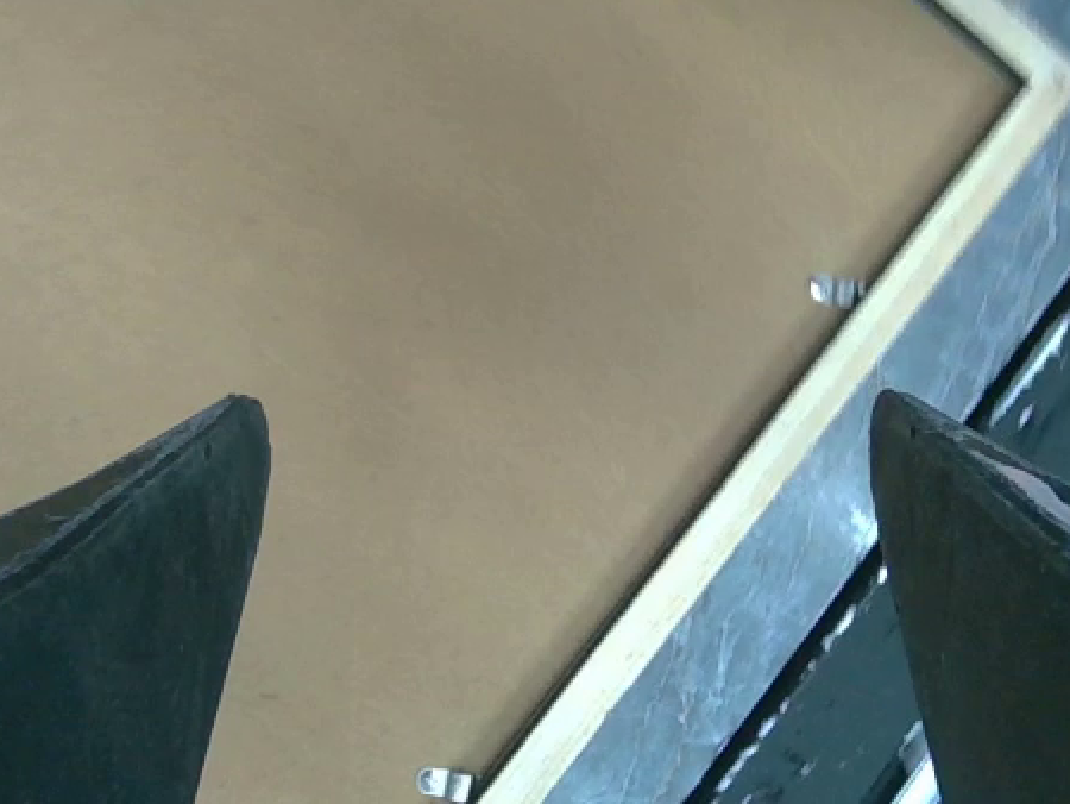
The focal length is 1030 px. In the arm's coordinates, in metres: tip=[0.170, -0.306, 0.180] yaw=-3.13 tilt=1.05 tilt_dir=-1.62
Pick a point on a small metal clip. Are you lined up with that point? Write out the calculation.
Small metal clip: pixel (441, 783)
Going straight down, the gripper lands at: (515, 444)
Gap right in the image ~ -0.021 m
Gap up in the image ~ -0.099 m
Image right, in the arm's axes = (cos(yaw), sin(yaw)) = (cos(-3.13), sin(-3.13)) = (-1.000, -0.012)
Image up, in the arm's axes = (-sin(yaw), cos(yaw)) = (0.012, -1.000)
Move = gap right * image right + gap up * image up = -0.021 * (-1.000, -0.012) + (-0.099) * (0.012, -1.000) = (0.020, 0.099) m
Target = tip + move = (0.170, -0.306) + (0.020, 0.099) = (0.190, -0.207) m
Length of the move = sqrt(0.020**2 + 0.099**2) = 0.101 m
Lined up (within 0.02 m)? 0.101 >= 0.02, so no
